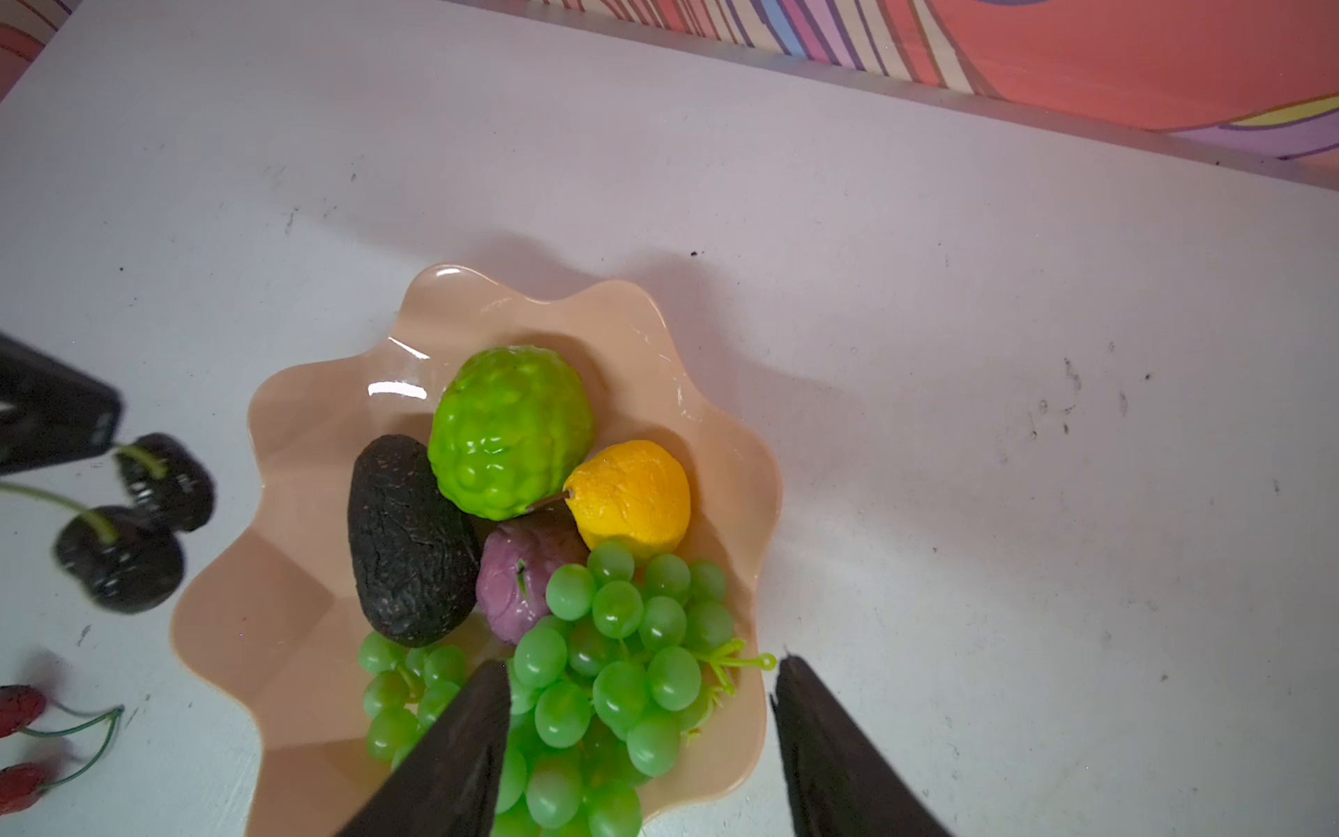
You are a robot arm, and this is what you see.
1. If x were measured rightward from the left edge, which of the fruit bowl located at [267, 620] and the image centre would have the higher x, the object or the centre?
the centre
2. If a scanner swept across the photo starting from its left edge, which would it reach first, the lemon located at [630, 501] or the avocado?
the avocado
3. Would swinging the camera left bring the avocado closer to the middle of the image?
yes
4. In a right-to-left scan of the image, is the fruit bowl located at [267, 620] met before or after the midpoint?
after
